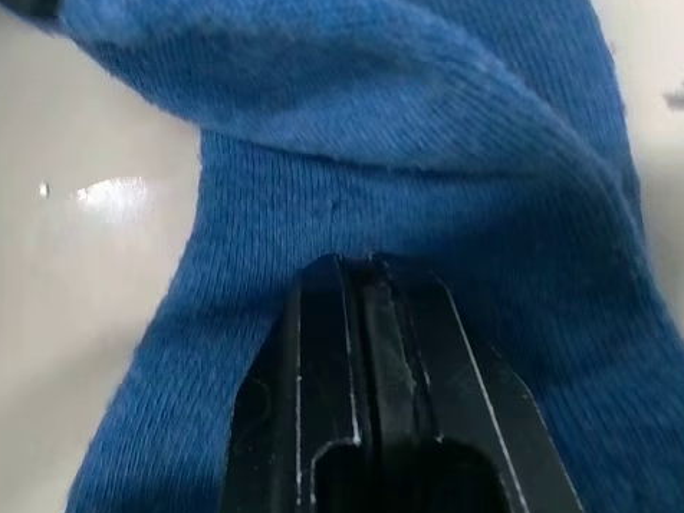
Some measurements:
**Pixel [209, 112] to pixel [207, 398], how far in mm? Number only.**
50

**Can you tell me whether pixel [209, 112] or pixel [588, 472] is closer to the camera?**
pixel [588, 472]

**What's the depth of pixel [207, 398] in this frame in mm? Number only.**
86

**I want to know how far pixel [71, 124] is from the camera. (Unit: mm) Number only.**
131

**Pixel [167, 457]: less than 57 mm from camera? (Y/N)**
N.

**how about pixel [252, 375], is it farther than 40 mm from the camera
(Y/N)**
Y.

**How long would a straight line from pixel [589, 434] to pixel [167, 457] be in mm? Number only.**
58

